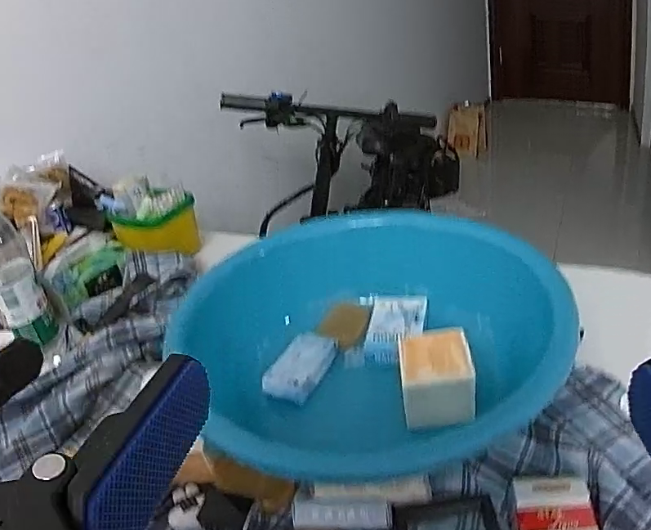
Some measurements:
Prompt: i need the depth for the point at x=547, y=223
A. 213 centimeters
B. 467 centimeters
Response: A. 213 centimeters

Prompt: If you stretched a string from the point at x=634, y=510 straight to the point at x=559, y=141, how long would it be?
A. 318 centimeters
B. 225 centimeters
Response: A. 318 centimeters

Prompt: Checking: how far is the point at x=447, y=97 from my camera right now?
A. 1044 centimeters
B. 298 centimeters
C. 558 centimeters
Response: B. 298 centimeters

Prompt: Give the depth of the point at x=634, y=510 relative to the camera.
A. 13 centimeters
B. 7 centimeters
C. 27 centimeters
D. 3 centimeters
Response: C. 27 centimeters

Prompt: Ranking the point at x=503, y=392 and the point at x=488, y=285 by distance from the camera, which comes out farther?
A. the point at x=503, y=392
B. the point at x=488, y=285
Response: B. the point at x=488, y=285

